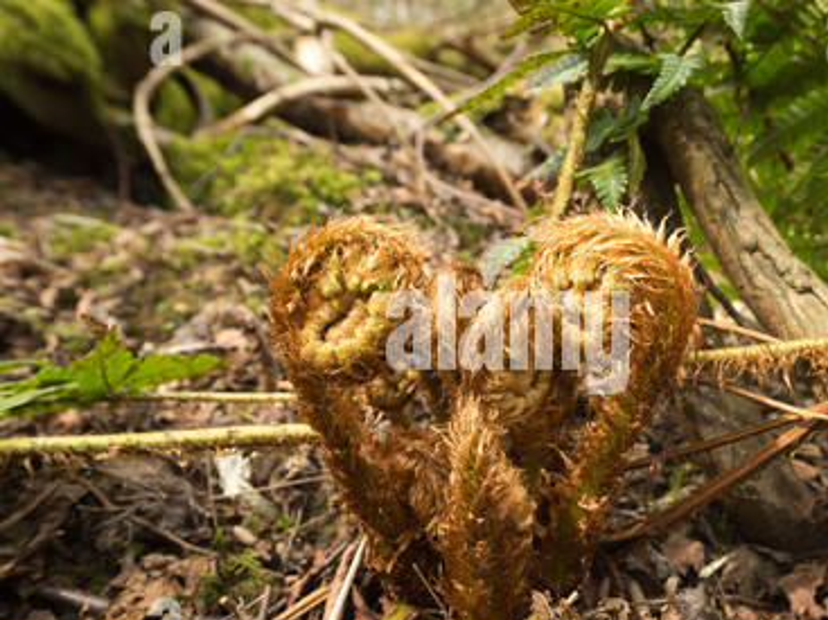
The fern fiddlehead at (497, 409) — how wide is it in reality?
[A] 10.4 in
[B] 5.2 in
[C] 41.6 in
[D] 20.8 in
B
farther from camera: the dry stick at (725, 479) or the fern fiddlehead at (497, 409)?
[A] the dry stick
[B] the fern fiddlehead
A
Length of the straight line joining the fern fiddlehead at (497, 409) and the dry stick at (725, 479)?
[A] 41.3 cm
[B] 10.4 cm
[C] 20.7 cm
B
